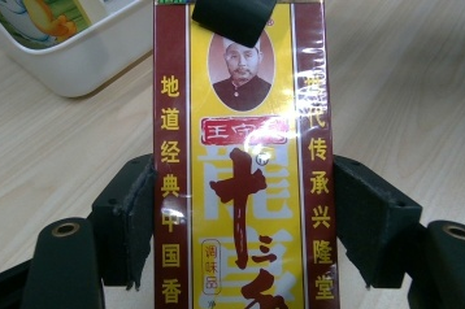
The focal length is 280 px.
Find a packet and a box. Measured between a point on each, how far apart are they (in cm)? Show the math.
Packet: at (246, 247), depth ~ 7.7 cm
Box: at (74, 65), depth ~ 19.4 cm
Offset across the image ~ 13.8 cm
Depth offset = 19.4 - 7.7 = 11.7 cm
Distance = sqrt(offset across the image**2 + depth offset**2) = sqrt(13.8**2 + 11.7**2) = 18.1 cm
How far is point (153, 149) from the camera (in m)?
0.08
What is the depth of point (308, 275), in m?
0.08
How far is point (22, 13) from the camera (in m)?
0.17
